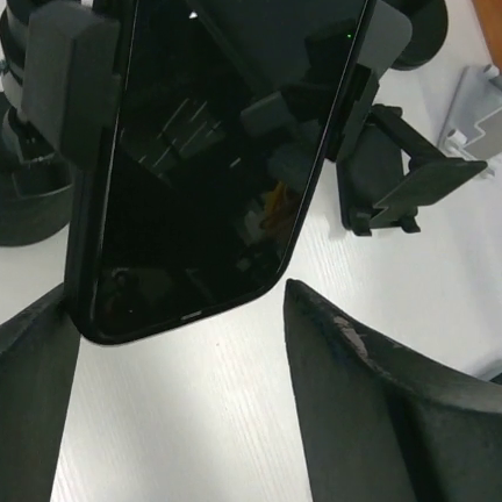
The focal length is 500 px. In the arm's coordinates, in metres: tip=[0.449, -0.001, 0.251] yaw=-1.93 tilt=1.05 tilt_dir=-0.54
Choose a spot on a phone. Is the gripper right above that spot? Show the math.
Phone: pixel (249, 16)
Going straight down, the gripper lands at: (179, 290)
Gap right in the picture ≈ 0.001 m
Gap up in the picture ≈ 0.058 m
Picture right, in the arm's axes = (cos(yaw), sin(yaw)) = (cos(-1.93), sin(-1.93)) = (-0.352, -0.936)
Picture up, in the arm's axes = (-sin(yaw), cos(yaw)) = (0.936, -0.352)
Move = gap right · picture right + gap up · picture up = 0.001 · (-0.352, -0.936) + 0.058 · (0.936, -0.352) = (0.054, -0.021) m
New position = tip + move = (0.449, -0.001) + (0.054, -0.021) = (0.503, -0.022) m
Length of the move = √(0.054² + (-0.021)²) = 0.058 m
Lined up (within 0.02 m)? 0.058 ≥ 0.02, so no
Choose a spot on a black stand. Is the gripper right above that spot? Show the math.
Black stand: pixel (382, 193)
Going straight down, the gripper lands at: (179, 290)
Gap right in the picture ≈ 0.240 m
Gap up in the picture ≈ 0.083 m
Picture right, in the arm's axes = (cos(yaw), sin(yaw)) = (cos(-1.93), sin(-1.93)) = (-0.352, -0.936)
Picture up, in the arm's axes = (-sin(yaw), cos(yaw)) = (0.936, -0.352)
Move = gap right · picture right + gap up · picture up = 0.240 · (-0.352, -0.936) + 0.083 · (0.936, -0.352) = (-0.007, -0.254) m
New position = tip + move = (0.449, -0.001) + (-0.007, -0.254) = (0.442, -0.255) m
Length of the move = √((-0.007)² + (-0.254)²) = 0.254 m
Lined up (within 0.02 m)? 0.254 ≥ 0.02, so no
